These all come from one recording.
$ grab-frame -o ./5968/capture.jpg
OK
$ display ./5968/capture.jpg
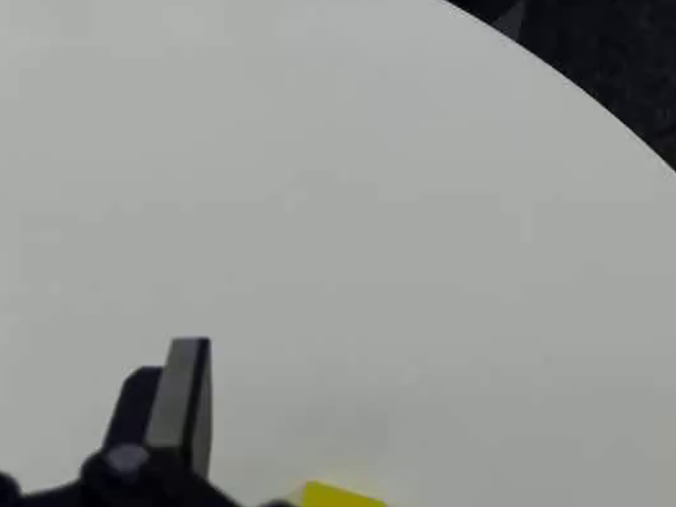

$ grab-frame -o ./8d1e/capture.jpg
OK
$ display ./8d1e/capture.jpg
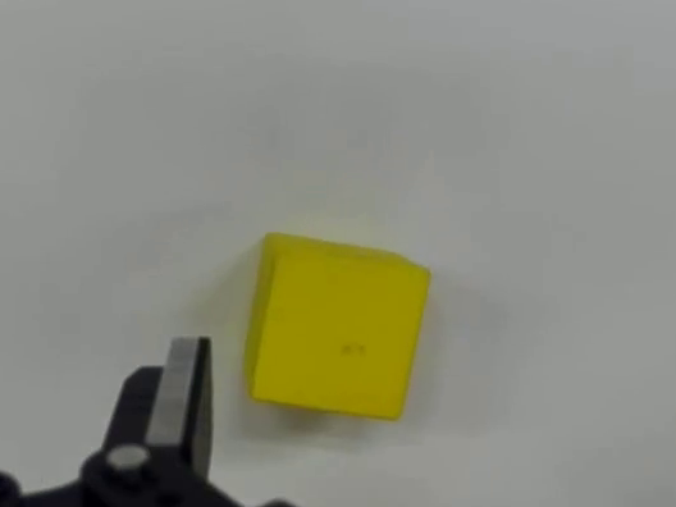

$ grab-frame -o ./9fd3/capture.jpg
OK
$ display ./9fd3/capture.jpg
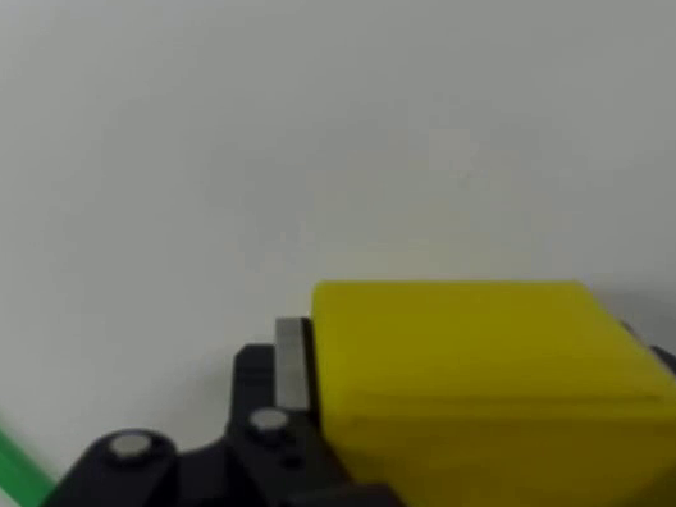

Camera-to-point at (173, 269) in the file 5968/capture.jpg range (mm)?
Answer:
About 531 mm
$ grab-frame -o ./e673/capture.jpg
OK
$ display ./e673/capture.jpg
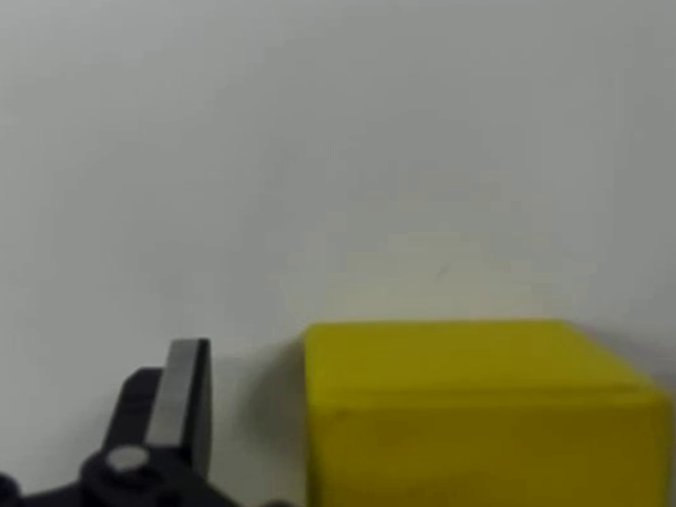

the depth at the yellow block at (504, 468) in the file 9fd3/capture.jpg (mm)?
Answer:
About 127 mm
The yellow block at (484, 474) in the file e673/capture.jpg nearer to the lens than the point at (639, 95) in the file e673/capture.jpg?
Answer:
Yes
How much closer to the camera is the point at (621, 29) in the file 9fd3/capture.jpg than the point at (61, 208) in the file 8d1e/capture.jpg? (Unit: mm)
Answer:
123 mm
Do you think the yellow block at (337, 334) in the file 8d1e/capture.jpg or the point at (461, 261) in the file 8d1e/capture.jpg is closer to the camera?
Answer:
The yellow block at (337, 334) in the file 8d1e/capture.jpg
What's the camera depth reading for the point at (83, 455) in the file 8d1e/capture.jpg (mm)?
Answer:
About 313 mm
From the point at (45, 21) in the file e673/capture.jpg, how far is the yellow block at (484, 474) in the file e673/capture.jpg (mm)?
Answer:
About 110 mm
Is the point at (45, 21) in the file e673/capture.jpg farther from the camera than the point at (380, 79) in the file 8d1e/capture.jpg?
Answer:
No
